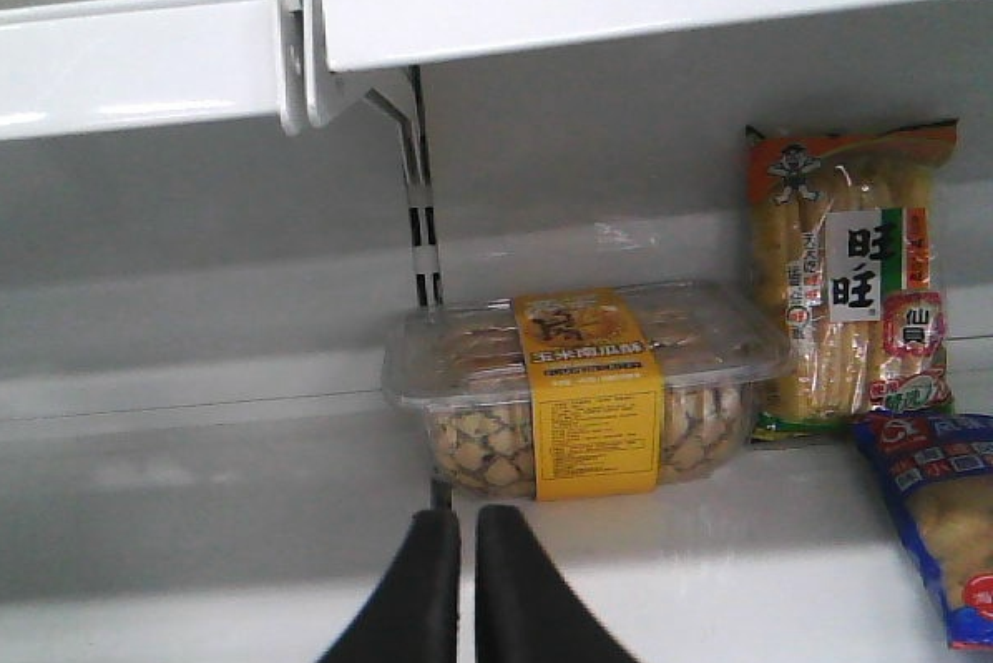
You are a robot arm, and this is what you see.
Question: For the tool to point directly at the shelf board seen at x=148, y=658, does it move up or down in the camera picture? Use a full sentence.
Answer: In the camera picture, the jaws need to travel toward the shelf board seen at x=148, y=658 by going down.

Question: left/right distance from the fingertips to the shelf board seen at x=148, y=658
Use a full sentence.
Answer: Lining my fingers up with the shelf board seen at x=148, y=658 takes a sideways move of 157 mm left.

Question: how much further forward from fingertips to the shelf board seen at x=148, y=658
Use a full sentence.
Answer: For the fingertips to be even with the shelf board seen at x=148, y=658, the arm must advance 238 mm.

